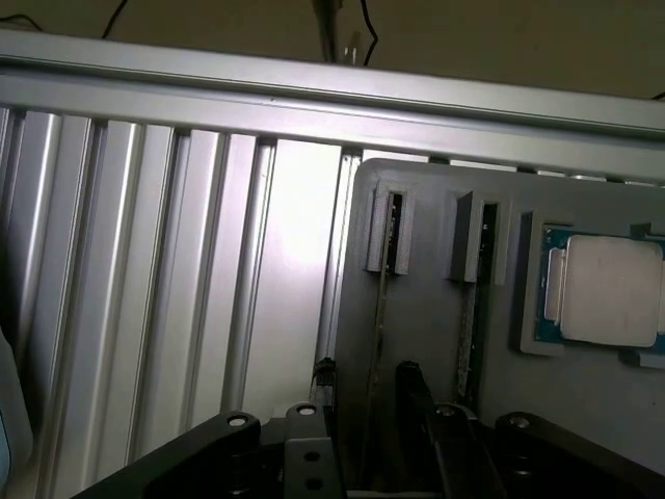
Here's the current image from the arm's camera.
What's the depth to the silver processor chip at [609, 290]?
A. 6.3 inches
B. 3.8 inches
A
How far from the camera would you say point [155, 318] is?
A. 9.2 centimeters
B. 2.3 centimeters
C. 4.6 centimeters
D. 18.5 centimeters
D
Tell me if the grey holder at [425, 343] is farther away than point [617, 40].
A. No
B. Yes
A
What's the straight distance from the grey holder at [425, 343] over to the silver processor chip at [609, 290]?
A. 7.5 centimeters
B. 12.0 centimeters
A
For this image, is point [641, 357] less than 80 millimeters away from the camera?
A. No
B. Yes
A
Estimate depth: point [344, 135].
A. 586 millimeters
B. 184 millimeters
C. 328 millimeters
B
